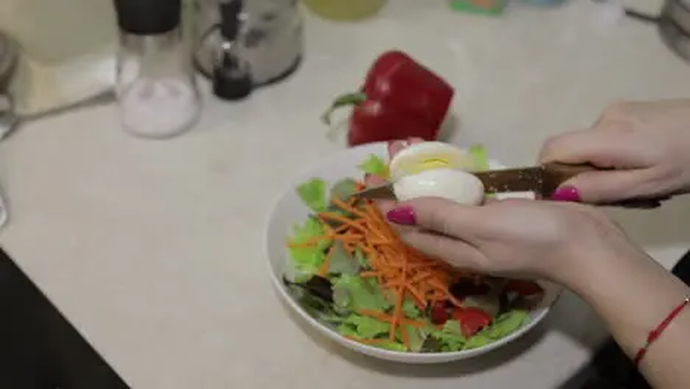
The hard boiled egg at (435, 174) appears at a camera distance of 1021 mm.
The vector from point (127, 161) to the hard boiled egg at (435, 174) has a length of 269 mm.
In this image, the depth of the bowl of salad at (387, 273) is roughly 1055 mm.
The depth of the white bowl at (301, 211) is 1114 mm.
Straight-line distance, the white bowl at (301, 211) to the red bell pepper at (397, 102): 119 mm.
